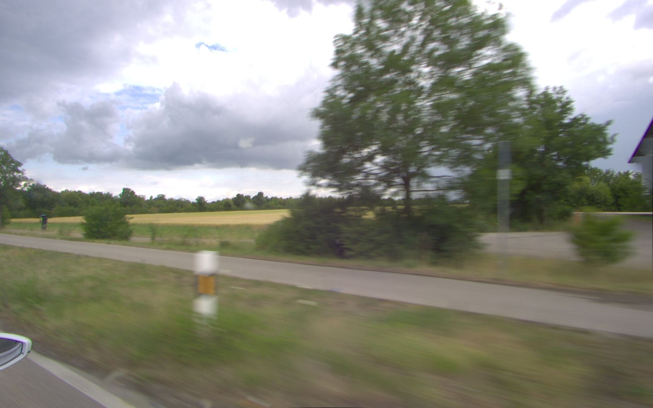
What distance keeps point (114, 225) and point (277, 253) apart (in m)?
12.2

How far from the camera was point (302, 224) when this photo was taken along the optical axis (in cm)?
1150

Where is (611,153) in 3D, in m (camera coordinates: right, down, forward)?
(17.85, -3.44, 20.94)

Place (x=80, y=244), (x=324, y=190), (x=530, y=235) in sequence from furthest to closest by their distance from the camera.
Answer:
1. (x=530, y=235)
2. (x=80, y=244)
3. (x=324, y=190)

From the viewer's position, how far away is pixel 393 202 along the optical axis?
11.1 metres

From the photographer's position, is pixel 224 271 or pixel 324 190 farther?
pixel 324 190

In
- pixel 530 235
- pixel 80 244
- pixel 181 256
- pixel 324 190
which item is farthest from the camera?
pixel 530 235

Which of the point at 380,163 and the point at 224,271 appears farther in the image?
the point at 380,163

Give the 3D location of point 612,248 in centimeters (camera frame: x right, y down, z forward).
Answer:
(569, 74, 666)

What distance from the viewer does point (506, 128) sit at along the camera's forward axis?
29.1 feet

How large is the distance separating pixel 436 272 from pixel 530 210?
17.4 metres

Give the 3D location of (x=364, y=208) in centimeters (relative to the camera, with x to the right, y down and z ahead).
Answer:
(126, -7, 1124)

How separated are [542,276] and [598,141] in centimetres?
1958

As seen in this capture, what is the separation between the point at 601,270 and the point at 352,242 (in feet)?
20.3

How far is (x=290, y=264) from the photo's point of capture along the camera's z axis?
9.54 m

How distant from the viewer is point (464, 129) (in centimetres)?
836

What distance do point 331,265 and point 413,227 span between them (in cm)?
312

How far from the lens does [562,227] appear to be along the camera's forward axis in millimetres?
21144

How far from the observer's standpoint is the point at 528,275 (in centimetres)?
729

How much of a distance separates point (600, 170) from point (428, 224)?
6761 centimetres

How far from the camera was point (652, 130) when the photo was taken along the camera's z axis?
108 ft

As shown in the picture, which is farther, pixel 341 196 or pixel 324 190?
pixel 324 190

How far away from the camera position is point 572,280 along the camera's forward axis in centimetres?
657
